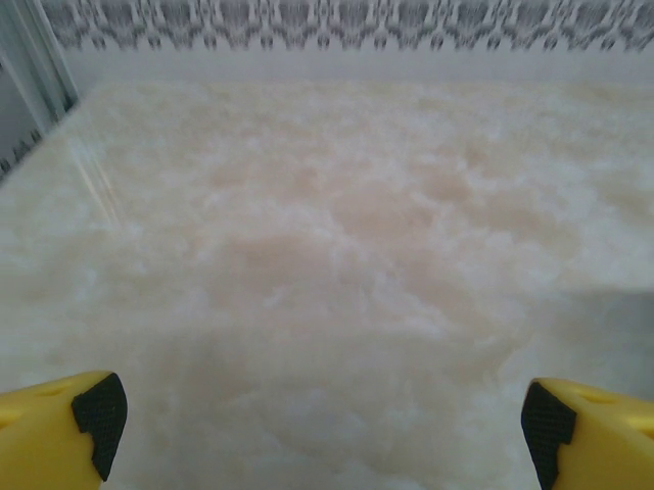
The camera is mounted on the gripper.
In this photo, of the surface at (306, 120) and the surface at (599, 397), the one closer to the camera is the surface at (599, 397).
From the viewpoint of this photo, the surface at (515, 306) is twenty-three centimetres away.
distance from the surface at (381, 87) to the surface at (456, 205) is roughly twenty-one centimetres
Depth comparison of the surface at (381, 87) and the surface at (250, 328): the farther is the surface at (381, 87).
The surface at (127, 168) has a depth from the camera of thirty-three centimetres.
